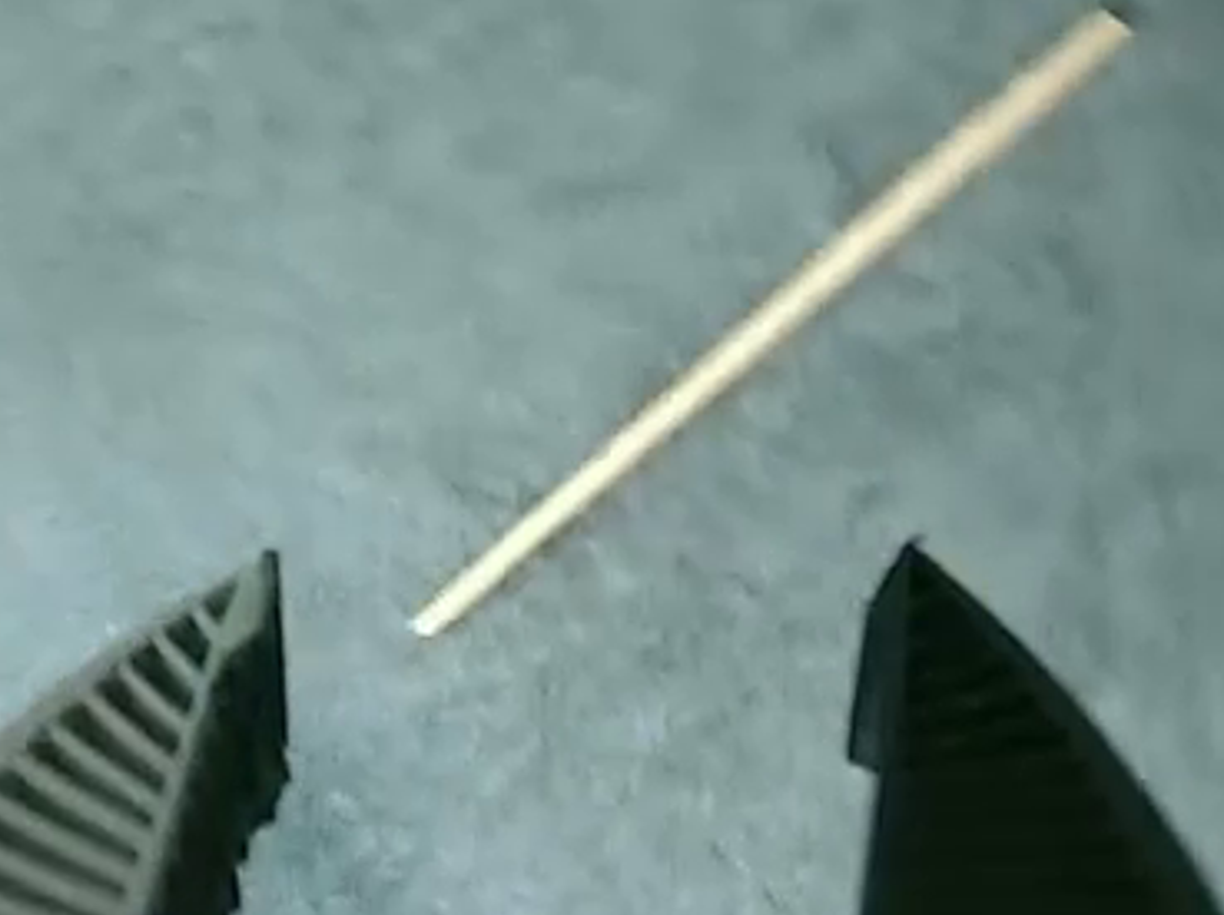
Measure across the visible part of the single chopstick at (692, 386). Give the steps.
True size ≈ 21.8 cm
Endpoints: (413, 626), (1122, 17)
Apparent size = √((1122 − 413)² + (626 − 17)²) = 935 px
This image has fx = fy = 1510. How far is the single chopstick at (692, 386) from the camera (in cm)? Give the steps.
Distance = focal length × true size / apparent size = 1510 × 21.8 / 935 = 35.2 cm
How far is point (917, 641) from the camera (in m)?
0.110
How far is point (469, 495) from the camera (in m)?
0.381
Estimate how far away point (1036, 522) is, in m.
0.298
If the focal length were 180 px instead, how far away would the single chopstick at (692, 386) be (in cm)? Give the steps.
Distance = focal length × true size / apparent size = 180 × 21.8 / 935 = 4.2 cm
